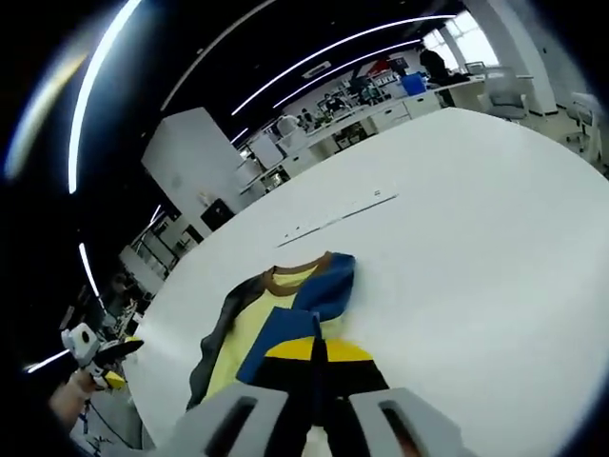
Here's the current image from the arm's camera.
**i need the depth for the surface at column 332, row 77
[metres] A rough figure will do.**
It's roughly 4.5 metres from the lens.

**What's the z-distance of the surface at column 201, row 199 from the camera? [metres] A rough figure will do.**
The surface at column 201, row 199 sits about 2.5 metres away.

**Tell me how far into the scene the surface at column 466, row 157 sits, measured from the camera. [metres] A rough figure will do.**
0.3 metres.

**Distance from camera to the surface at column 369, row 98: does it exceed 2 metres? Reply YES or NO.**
YES

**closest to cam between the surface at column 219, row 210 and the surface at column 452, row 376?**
The surface at column 452, row 376, by the look of it.

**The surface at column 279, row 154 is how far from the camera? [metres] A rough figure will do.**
About 2.2 metres from the camera.

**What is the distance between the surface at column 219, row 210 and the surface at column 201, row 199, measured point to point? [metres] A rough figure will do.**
I get 0.4 metres.

